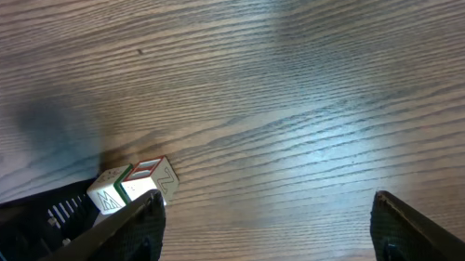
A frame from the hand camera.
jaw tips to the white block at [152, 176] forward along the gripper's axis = 12 centimetres
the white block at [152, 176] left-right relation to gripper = left
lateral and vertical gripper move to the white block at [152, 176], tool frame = left by 9 centimetres, then down by 9 centimetres
